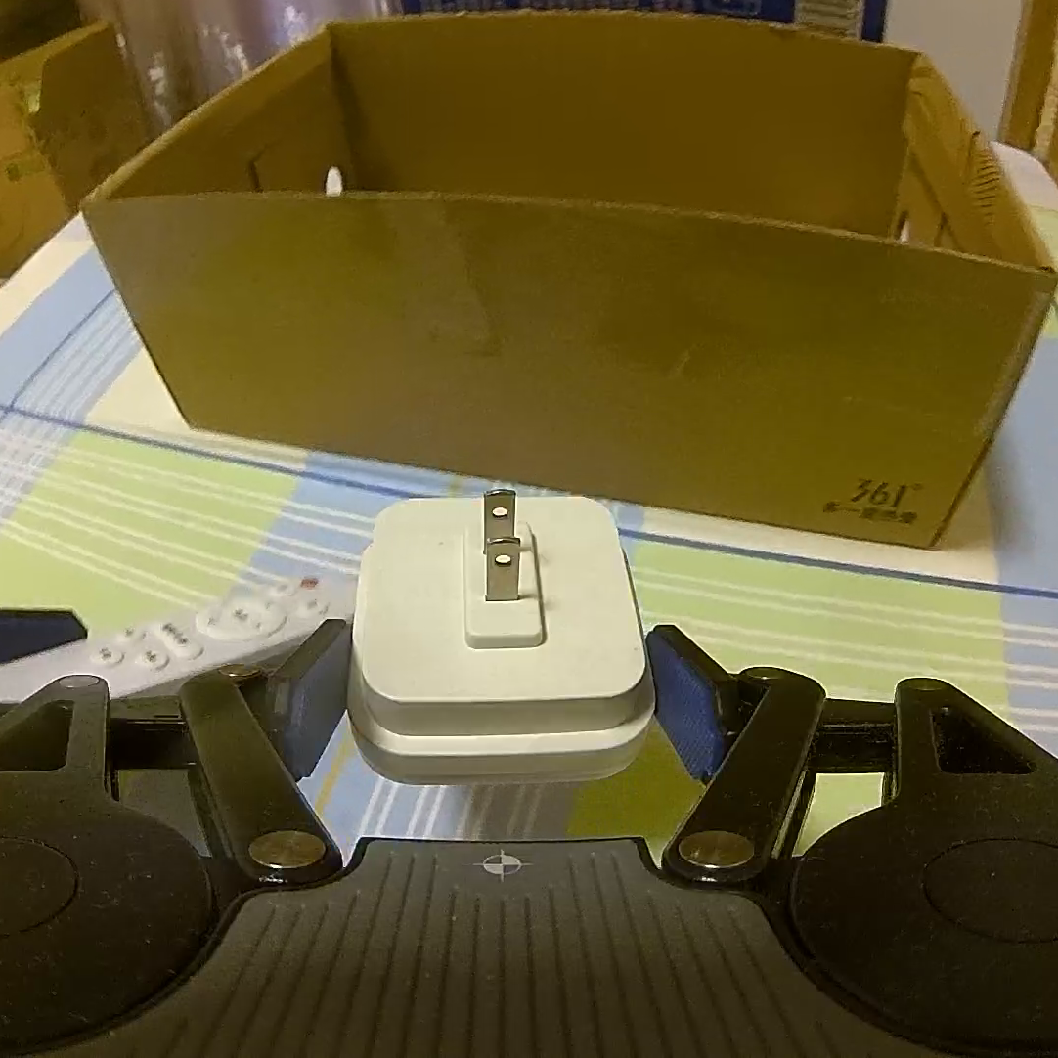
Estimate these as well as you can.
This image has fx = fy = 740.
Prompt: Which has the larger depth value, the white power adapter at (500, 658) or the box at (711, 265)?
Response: box

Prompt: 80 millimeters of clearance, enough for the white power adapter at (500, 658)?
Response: Yep.

